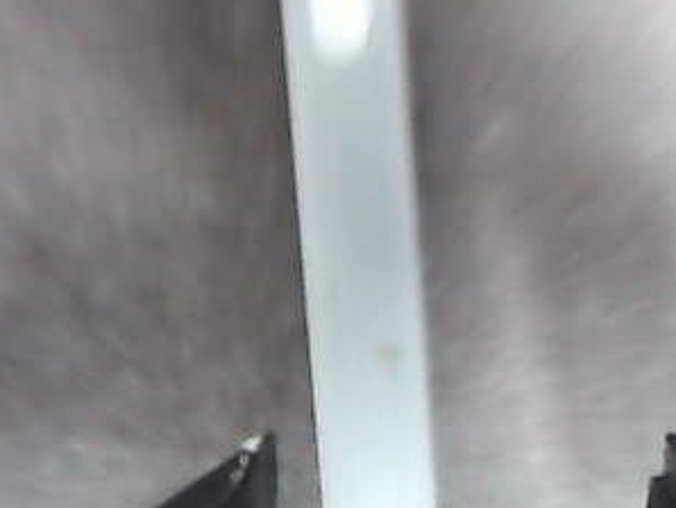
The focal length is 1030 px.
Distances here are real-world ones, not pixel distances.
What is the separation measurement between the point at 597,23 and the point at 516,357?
6.8 centimetres

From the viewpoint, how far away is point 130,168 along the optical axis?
190 millimetres

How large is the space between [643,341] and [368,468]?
60 mm

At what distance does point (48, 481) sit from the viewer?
0.182 meters

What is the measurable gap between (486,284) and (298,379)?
3.9 cm

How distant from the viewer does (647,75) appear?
199 mm

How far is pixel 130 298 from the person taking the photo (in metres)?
0.187

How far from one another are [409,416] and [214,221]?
51 millimetres

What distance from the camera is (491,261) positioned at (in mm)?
192

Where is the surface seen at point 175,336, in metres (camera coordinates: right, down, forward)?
(-0.028, 0.015, 0.186)

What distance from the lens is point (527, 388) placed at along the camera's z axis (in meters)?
0.189

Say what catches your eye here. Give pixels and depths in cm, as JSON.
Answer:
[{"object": "pale handle", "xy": [364, 289], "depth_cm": 17.2}]

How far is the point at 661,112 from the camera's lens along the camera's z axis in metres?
0.198

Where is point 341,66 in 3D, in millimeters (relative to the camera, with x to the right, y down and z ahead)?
(1, -32, 175)

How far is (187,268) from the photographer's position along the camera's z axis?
18.8 cm
